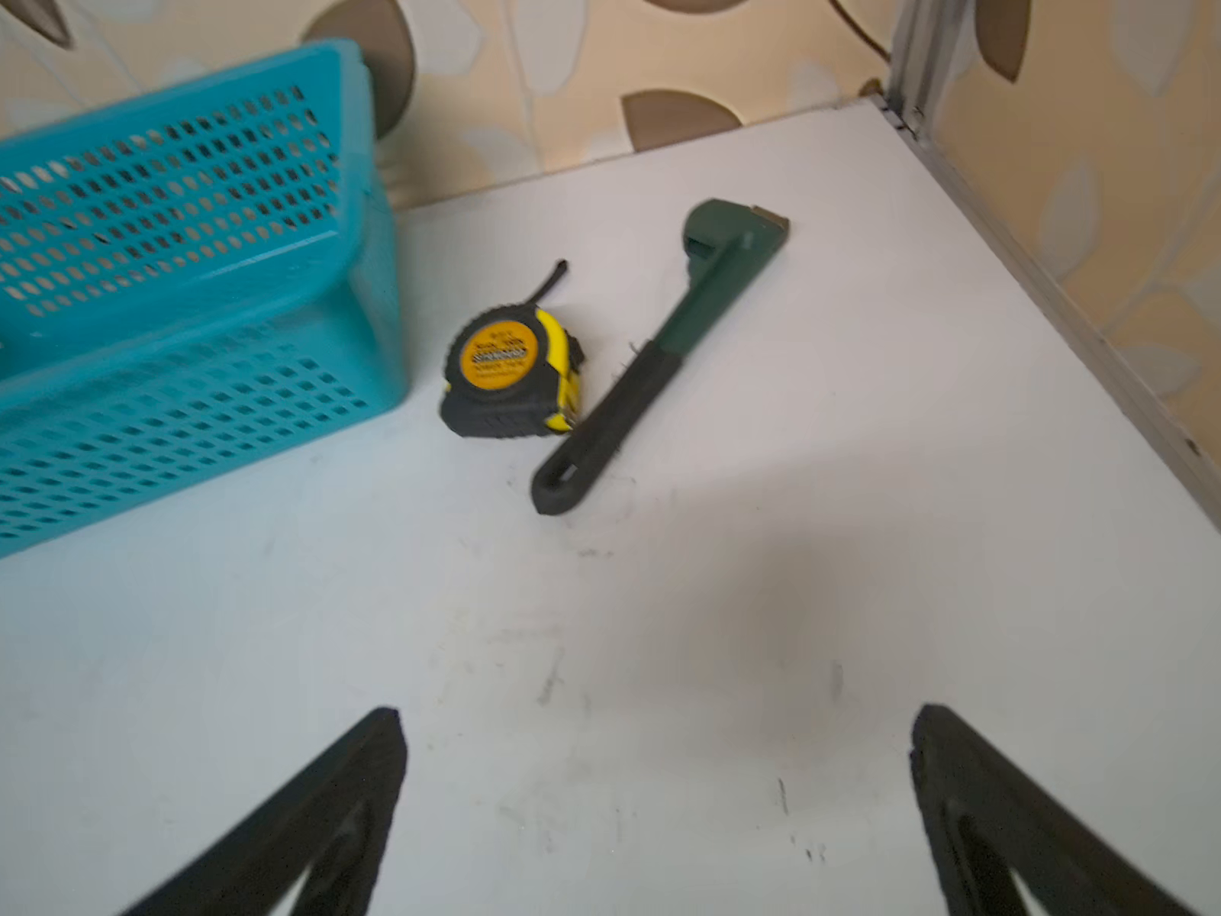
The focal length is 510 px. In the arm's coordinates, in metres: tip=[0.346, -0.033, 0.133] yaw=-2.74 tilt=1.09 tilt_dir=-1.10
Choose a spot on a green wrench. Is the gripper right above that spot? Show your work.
Green wrench: pixel (669, 349)
Where the gripper would land: (686, 787)
Gap right in the image ≈ 0.002 m
Gap up in the image ≈ 0.191 m
Image right, in the arm's axes = (cos(yaw), sin(yaw)) = (cos(-2.74), sin(-2.74)) = (-0.920, -0.391)
Image up, in the arm's axes = (-sin(yaw), cos(yaw)) = (0.391, -0.920)
Move = gap right × image right + gap up × image up = 0.002 × (-0.920, -0.391) + 0.191 × (0.391, -0.920) = (0.073, -0.177) m
Goal = tip + move = (0.346, -0.033) + (0.073, -0.177) = (0.419, -0.210) m
Distance to move = √(0.073² + (-0.177)²) = 0.191 m
Lined up (within 0.02 m)? 0.191 ≥ 0.02, so no
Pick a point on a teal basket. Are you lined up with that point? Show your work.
Teal basket: pixel (145, 413)
Where the gripper would land: (686, 787)
Gap right in the image ≈ -0.234 m
Gap up in the image ≈ 0.133 m
Image right, in the arm's axes = (cos(yaw), sin(yaw)) = (cos(-2.74), sin(-2.74)) = (-0.920, -0.391)
Image up, in the arm's axes = (-sin(yaw), cos(yaw)) = (0.391, -0.920)
Move = gap right × image right + gap up × image up = -0.234 × (-0.920, -0.391) + 0.133 × (0.391, -0.920) = (0.267, -0.031) m
Goal = tip + move = (0.346, -0.033) + (0.267, -0.031) = (0.613, -0.064) m
Distance to move = √(0.267² + (-0.031)²) = 0.269 m
Lined up (within 0.02 m)? 0.269 ≥ 0.02, so no
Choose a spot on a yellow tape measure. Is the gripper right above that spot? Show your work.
Yellow tape measure: pixel (515, 380)
Where the gripper would land: (686, 787)
Gap right in the image ≈ -0.076 m
Gap up in the image ≈ 0.162 m
Image right, in the arm's axes = (cos(yaw), sin(yaw)) = (cos(-2.74), sin(-2.74)) = (-0.920, -0.391)
Image up, in the arm's axes = (-sin(yaw), cos(yaw)) = (0.391, -0.920)
Move = gap right × image right + gap up × image up = -0.076 × (-0.920, -0.391) + 0.162 × (0.391, -0.920) = (0.133, -0.119) m
Goal = tip + move = (0.346, -0.033) + (0.133, -0.119) = (0.479, -0.152) m
Distance to move = √(0.133² + (-0.119)²) = 0.178 m
Lined up (within 0.02 m)? 0.178 ≥ 0.02, so no
